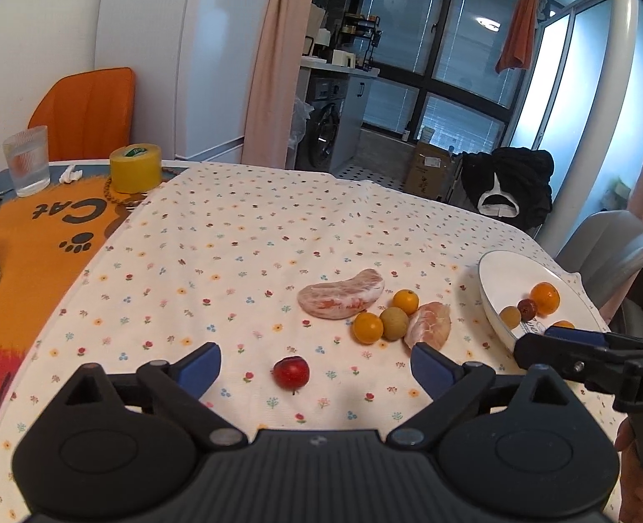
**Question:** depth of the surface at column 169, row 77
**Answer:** 70.9 cm

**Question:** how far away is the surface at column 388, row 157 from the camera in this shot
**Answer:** 264.8 cm

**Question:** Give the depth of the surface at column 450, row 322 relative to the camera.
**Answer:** 28.6 cm

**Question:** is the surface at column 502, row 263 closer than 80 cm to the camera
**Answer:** yep

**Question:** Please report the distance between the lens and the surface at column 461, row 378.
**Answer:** 9.0 cm

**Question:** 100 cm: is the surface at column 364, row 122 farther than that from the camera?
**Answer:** yep

